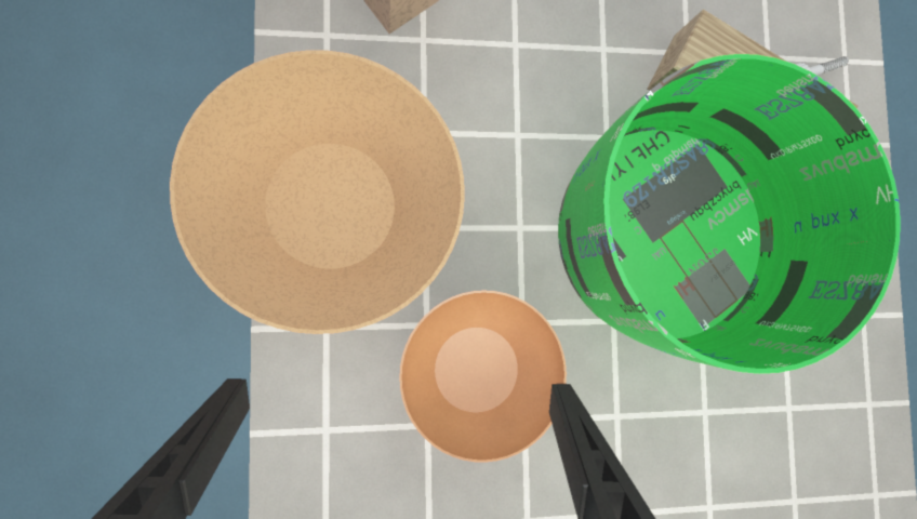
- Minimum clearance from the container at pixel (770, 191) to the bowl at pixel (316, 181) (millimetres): 52 millimeters
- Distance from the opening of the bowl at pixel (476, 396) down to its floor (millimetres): 23 millimeters
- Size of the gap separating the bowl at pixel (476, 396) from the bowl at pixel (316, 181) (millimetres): 18 millimeters
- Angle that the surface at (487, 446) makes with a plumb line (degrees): 35 deg
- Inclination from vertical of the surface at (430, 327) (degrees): 38 deg
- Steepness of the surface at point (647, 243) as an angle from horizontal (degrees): 0 deg
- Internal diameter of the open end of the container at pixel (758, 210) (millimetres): 130 millimeters
